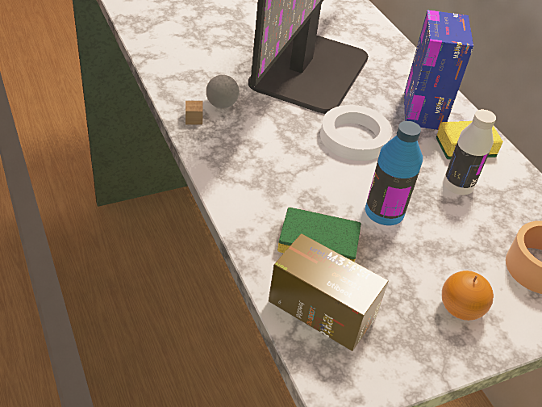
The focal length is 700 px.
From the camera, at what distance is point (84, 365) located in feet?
5.92

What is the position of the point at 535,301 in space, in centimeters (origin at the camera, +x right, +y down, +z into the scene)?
(35.9, 13.3, 96.4)

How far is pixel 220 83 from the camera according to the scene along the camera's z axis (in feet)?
3.80

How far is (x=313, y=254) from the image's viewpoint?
882 millimetres

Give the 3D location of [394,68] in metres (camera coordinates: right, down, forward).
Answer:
(0.234, -0.255, 1.333)

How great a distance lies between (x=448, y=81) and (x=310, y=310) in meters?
0.48

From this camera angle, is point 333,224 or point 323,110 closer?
point 333,224

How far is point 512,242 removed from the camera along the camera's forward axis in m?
1.01

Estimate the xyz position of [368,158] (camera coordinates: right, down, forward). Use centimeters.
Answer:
(15.7, -7.2, 113.6)

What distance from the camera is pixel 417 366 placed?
0.87 m

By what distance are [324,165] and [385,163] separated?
169 mm

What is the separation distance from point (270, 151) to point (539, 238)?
42.3 centimetres

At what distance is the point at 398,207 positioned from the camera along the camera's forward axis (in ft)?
3.33

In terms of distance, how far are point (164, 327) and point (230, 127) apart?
91.0 centimetres

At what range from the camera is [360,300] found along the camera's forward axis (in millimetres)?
839

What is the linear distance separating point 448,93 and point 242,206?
39.7 centimetres

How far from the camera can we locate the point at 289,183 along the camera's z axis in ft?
3.55

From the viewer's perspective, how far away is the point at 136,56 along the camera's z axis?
4.220ft

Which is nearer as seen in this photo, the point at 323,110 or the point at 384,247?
the point at 384,247

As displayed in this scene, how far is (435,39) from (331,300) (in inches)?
19.00
